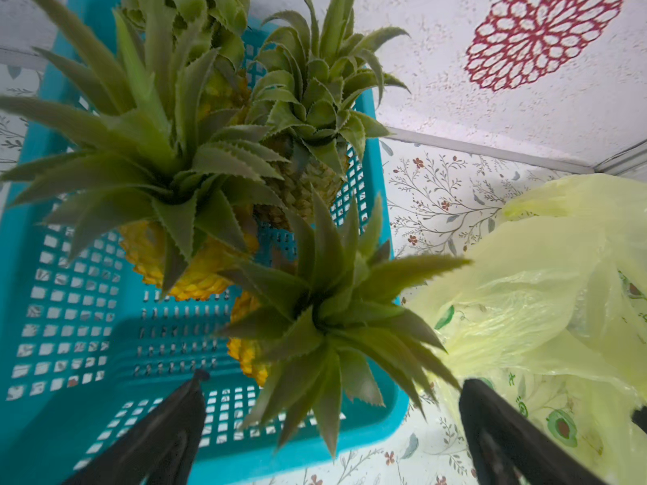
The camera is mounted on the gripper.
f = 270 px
Guess how far the teal basket at pixel 76,294 is from the lens. Reply in plain English.

The estimated depth of the teal basket at pixel 76,294 from the camera is 0.200 m.

what's the side-to-side gap from the fingers to the teal basket at pixel 76,294
Reply in plain English.

The lateral move that lines the hand up with the teal basket at pixel 76,294 is 0.194 m to the left.

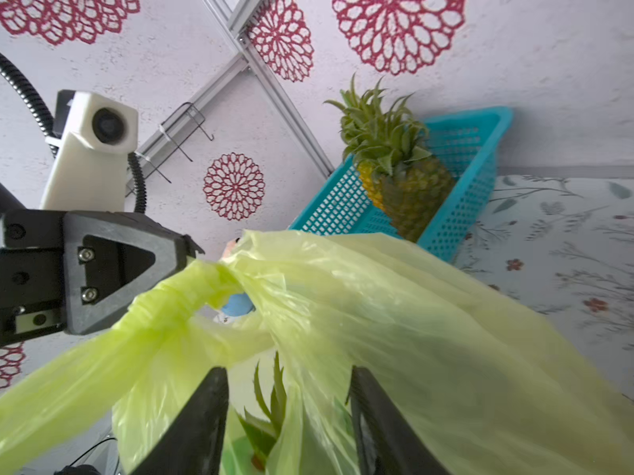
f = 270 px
Guess how far the teal perforated plastic basket at pixel 463,193 is from the lens. Reply in plain English.

The estimated depth of the teal perforated plastic basket at pixel 463,193 from the camera is 0.298 m.

what's the side-to-side gap from the fingers to the yellow-green plastic bag at pixel 175,296
Reply in plain English.

The lateral move that lines the hand up with the yellow-green plastic bag at pixel 175,296 is 0.049 m to the left.

